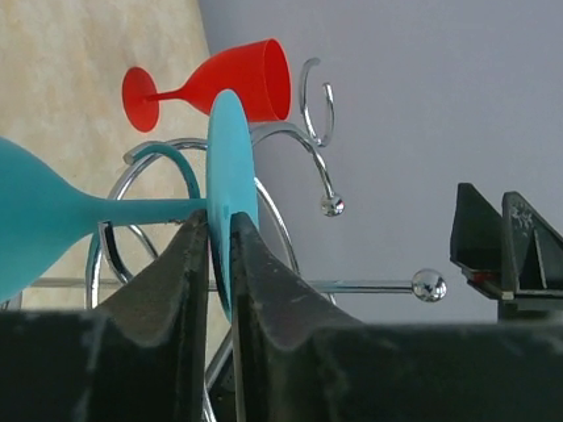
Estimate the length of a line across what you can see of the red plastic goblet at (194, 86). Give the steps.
True size ≈ 18.2 cm
Edges: (123, 93), (289, 78)
Size in pixels = √((289 − 123)² + (93 − 78)²) = 167 px
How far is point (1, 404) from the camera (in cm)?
3.1
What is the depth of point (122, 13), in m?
0.571
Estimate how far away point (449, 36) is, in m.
0.708
